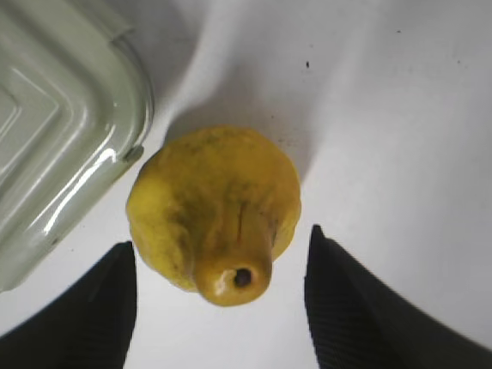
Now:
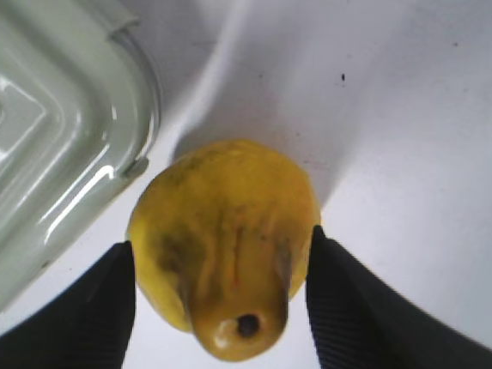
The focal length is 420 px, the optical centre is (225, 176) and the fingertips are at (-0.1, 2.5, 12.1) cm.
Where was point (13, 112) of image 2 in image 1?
[29, 108]
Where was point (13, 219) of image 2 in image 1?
[28, 200]
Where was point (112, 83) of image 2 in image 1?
[112, 81]
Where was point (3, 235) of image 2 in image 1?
[19, 215]
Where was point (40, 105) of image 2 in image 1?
[53, 101]
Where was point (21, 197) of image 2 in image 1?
[35, 181]
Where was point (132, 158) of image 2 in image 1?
[131, 144]
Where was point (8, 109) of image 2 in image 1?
[25, 105]
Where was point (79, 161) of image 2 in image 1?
[86, 148]
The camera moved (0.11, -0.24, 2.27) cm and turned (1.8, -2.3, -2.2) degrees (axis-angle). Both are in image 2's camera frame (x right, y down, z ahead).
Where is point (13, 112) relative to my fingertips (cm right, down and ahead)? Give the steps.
In image 1: (29, 108)
Lens distortion: small
Corrected for the turn = (29, 108) rotated by (-1.8, 2.3, 2.2) degrees = (52, 116)
Shift in x = 52 - 13 = 39 px
Pixels from centre = 52 - 225 = -173 px
Depth = (focal length * move right - pixels from centre * move ahead) / shift = (420 * 0.11 - (-173) * 2.27) / 39 = (46.2 - (-392.71)) / 39 = 438.91 / 39 = 11.3 cm
Right of the camera = (x - centre x) * depth / focal length = (13 - 225) * 11.3 / 420 = -5.7 cm
Down from the camera = (y - centre y) * depth / focal length = (112 - 176) * 11.3 / 420 = -1.7 cm
Offset = (right, down, depth) - fingertips = (-5.7, -1.7, 11.3) - (-0.1, 2.5, 12.1) = (-5.6, -4.2, -0.8) cm
Between the fingers? no
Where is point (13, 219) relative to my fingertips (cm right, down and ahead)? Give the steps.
In image 1: (28, 200)
Lens distortion: small
Corrected for the turn = (28, 200) rotated by (-1.8, 2.3, 2.2) degrees = (47, 206)
Shift in x = 47 - 13 = 34 px
Pixels from centre = 47 - 225 = -178 px
Depth = (focal length * move right - pixels from centre * move ahead) / shift = (420 * 0.11 - (-178) * 2.27) / 34 = (46.2 - (-404.06)) / 34 = 450.26 / 34 = 13.2 cm
Right of the camera = (x - centre x) * depth / focal length = (13 - 225) * 13.2 / 420 = -6.7 cm
Down from the camera = (y - centre y) * depth / focal length = (219 - 176) * 13.2 / 420 = 1.4 cm
Offset = (right, down, depth) - fingertips = (-6.7, 1.4, 13.2) - (-0.1, 2.5, 12.1) = (-6.6, -1.1, 1.1) cm
Between the fingers? no
